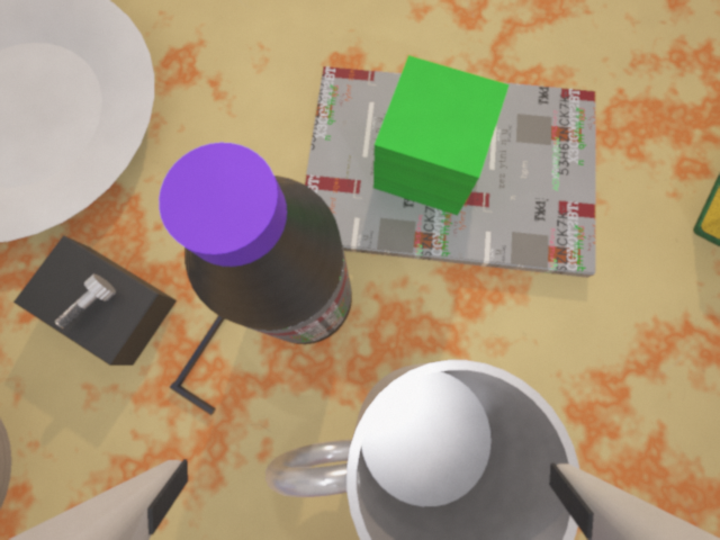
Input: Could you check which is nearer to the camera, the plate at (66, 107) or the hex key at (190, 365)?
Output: the hex key
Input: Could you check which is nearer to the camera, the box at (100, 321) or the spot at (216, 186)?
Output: the spot at (216, 186)
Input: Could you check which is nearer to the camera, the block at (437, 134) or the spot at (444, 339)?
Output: the block at (437, 134)
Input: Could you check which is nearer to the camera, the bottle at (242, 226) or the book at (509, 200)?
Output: the bottle
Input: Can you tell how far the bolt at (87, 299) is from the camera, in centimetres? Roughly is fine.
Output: 23 centimetres
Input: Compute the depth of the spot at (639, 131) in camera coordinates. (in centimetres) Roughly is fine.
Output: 28 centimetres
